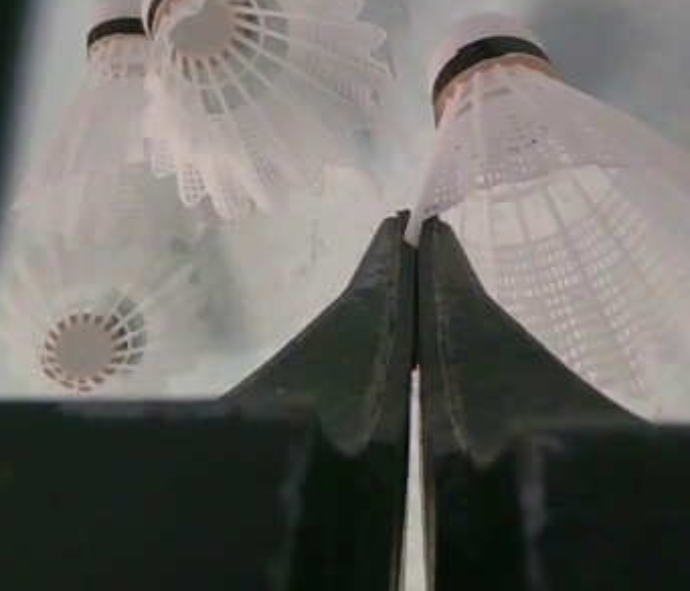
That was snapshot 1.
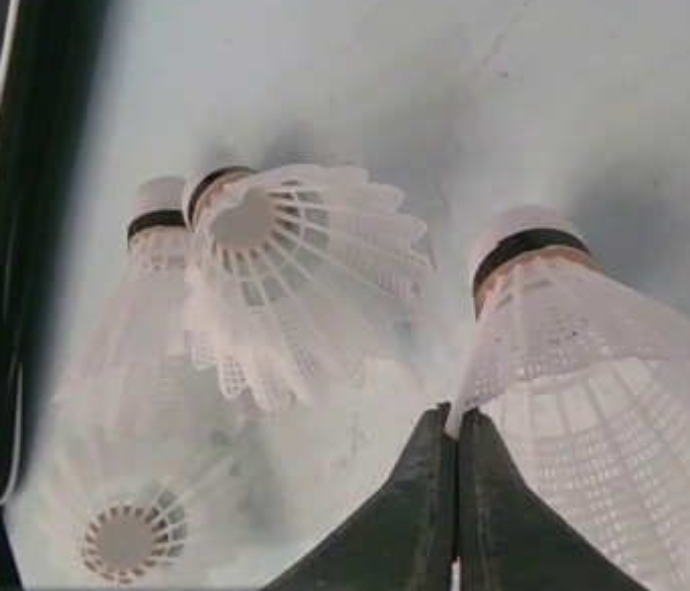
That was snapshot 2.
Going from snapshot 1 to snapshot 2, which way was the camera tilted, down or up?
up
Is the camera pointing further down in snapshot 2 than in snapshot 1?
no
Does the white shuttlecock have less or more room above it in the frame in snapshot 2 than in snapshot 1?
more
